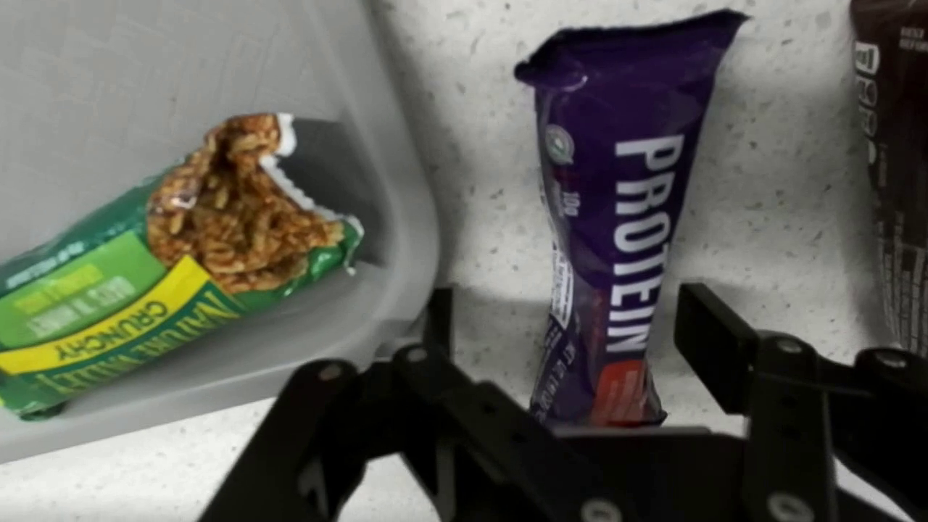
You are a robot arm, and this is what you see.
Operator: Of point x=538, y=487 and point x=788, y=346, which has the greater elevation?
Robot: point x=538, y=487
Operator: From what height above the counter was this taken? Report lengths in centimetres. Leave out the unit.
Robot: 13.0
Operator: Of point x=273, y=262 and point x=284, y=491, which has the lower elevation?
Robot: point x=273, y=262
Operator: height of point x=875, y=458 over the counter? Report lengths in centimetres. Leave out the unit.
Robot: 6.9
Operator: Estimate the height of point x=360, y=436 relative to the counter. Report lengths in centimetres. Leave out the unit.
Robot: 5.9
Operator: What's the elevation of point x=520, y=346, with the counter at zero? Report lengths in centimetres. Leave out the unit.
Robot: 0.0
